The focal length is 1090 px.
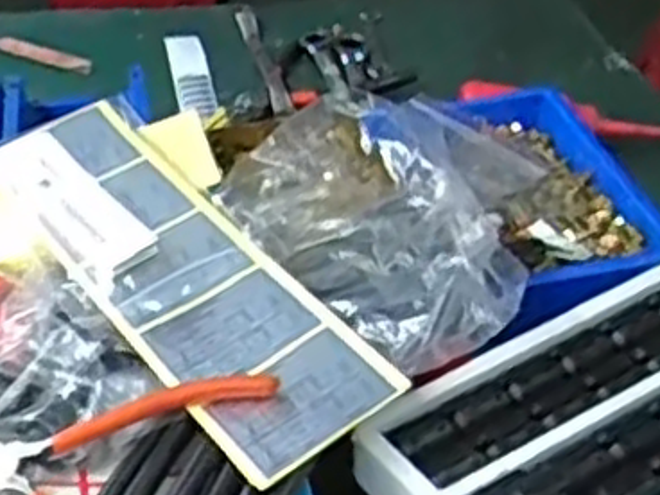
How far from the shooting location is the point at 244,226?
22.55 inches

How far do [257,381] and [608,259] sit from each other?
0.258 m

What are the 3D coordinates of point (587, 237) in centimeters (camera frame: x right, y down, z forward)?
(15.5, -0.5, 66.9)

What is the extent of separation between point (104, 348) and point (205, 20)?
0.521 m

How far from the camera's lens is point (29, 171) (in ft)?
1.933

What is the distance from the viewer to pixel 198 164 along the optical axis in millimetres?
628

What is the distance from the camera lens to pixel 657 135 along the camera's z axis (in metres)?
0.817

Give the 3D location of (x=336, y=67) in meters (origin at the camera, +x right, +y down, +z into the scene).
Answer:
(0.004, -0.147, 0.902)

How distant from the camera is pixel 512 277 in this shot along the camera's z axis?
54.7 cm

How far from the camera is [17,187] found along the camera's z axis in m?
0.582

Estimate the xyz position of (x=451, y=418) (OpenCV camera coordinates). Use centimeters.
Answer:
(5.9, 8.4, 53.2)

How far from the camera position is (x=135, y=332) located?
51.6cm

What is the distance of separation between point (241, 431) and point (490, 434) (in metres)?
0.127

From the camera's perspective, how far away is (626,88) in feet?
3.072

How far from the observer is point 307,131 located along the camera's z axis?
0.646 m

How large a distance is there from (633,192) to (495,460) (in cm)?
24.8
